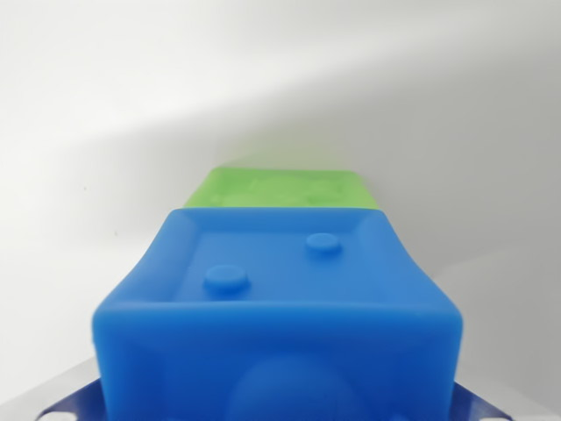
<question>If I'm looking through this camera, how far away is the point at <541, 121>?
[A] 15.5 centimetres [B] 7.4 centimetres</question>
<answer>A</answer>
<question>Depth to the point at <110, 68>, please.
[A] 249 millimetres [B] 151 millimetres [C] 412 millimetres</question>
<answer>B</answer>
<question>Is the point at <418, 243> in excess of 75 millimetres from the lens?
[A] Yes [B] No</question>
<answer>A</answer>
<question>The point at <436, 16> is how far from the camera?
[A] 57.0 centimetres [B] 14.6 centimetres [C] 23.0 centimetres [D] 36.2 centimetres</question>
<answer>B</answer>
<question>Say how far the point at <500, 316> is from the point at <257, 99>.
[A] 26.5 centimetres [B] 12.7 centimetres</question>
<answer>B</answer>
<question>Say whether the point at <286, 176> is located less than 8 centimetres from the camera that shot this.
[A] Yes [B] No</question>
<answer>B</answer>
